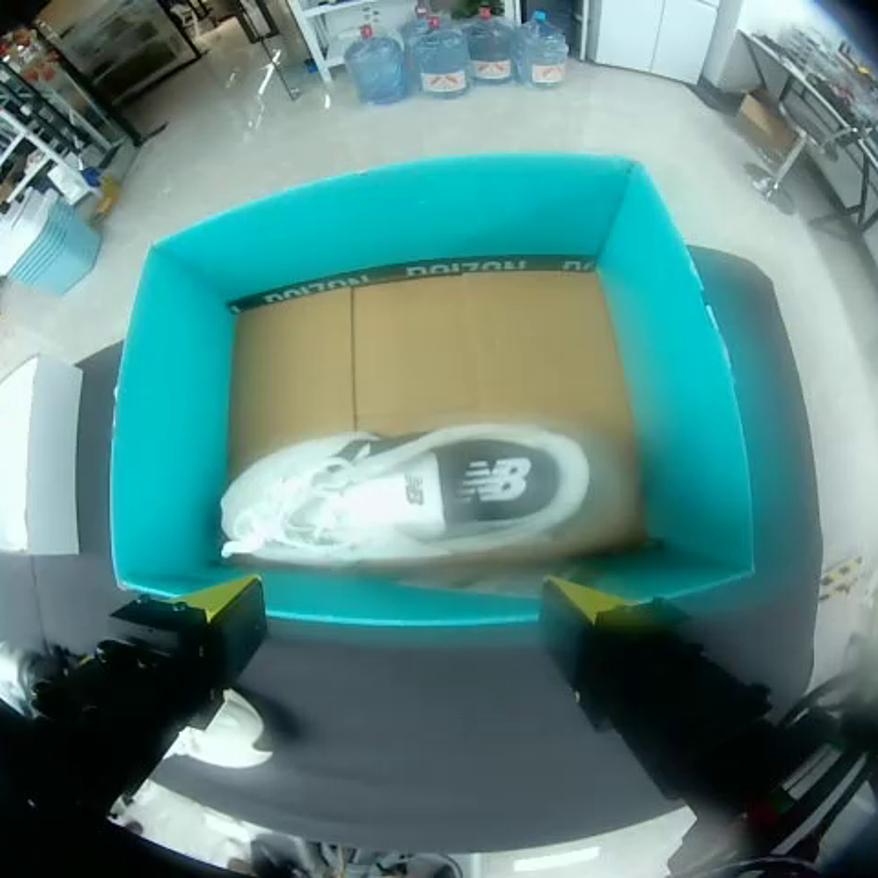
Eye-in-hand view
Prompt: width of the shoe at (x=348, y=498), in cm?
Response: about 8.1 cm

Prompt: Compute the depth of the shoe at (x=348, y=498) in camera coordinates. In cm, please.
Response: about 25.1 cm

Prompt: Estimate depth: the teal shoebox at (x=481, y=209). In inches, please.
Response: about 10.2 in

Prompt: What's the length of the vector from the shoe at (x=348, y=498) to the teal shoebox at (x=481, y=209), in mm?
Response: about 240 mm

